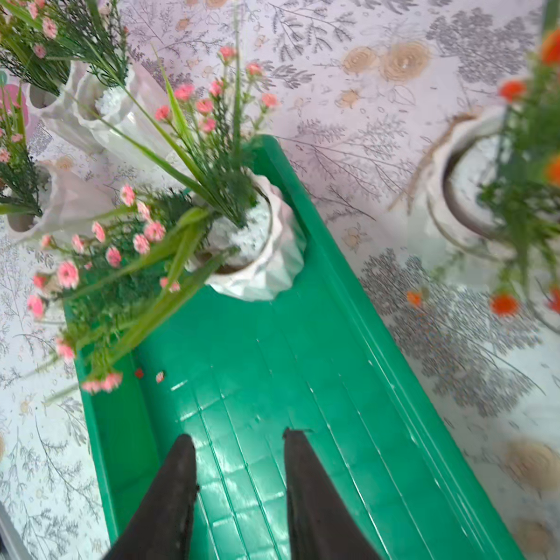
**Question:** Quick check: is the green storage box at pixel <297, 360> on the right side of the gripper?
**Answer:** Yes.

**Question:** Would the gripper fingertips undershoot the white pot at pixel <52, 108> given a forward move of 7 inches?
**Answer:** Yes.

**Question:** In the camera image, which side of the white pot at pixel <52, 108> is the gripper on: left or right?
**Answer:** Right.

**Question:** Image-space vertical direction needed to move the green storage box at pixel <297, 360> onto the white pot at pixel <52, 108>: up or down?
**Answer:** Up.

